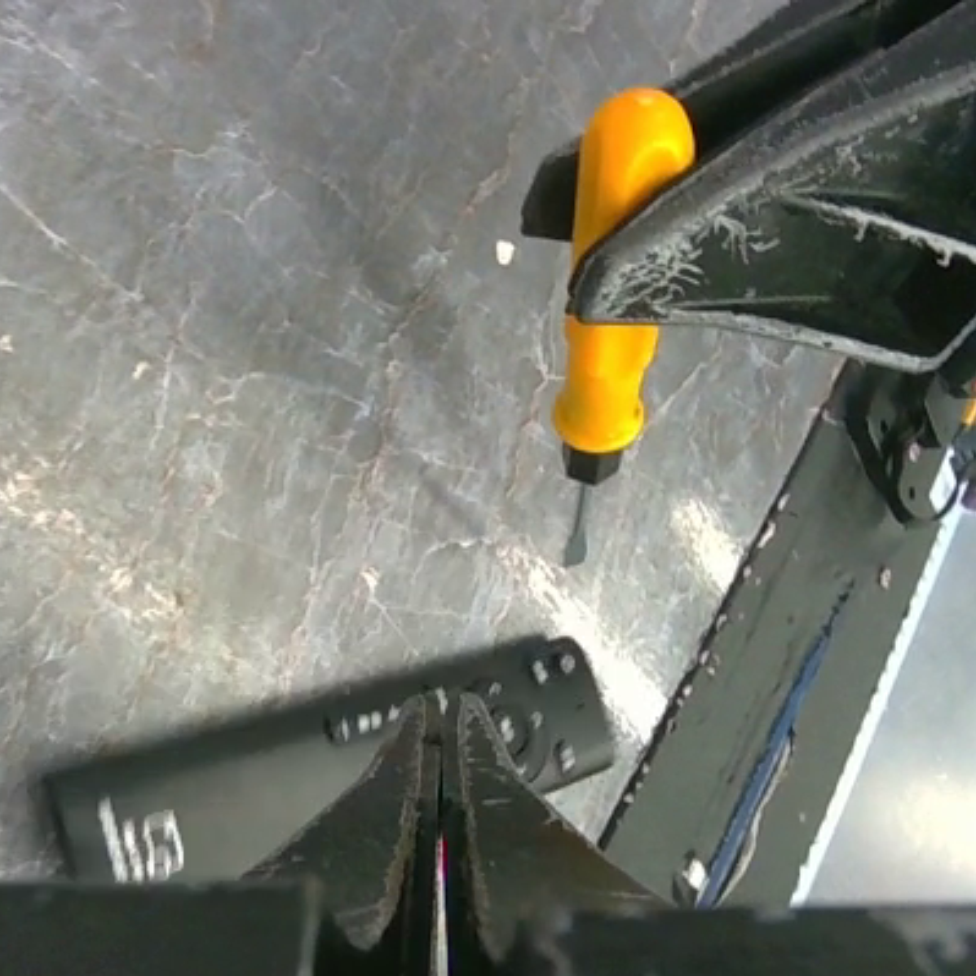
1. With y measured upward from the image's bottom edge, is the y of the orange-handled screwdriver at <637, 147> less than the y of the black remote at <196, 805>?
no
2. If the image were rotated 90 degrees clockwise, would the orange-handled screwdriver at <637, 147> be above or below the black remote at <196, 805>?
below
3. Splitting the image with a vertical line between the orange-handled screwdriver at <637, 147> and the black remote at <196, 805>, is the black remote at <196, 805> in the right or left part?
left
